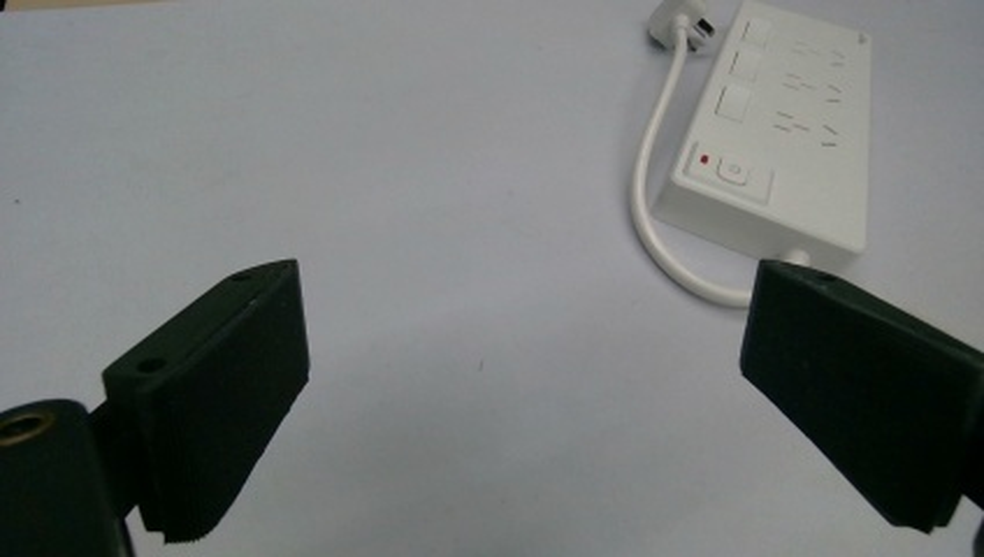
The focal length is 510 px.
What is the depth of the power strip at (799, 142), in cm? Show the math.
Actual size ≈ 8.5 cm
Opposite edges: (695, 111), (866, 162)
Apparent size = √((866 − 695)² + (162 − 111)²) = 178 px
Depth = focal length × actual size ÷ apparent size = 510 × 8.5 ÷ 178 = 24.4 cm
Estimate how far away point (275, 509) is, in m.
0.155
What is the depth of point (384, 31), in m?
0.327
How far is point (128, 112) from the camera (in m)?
0.258
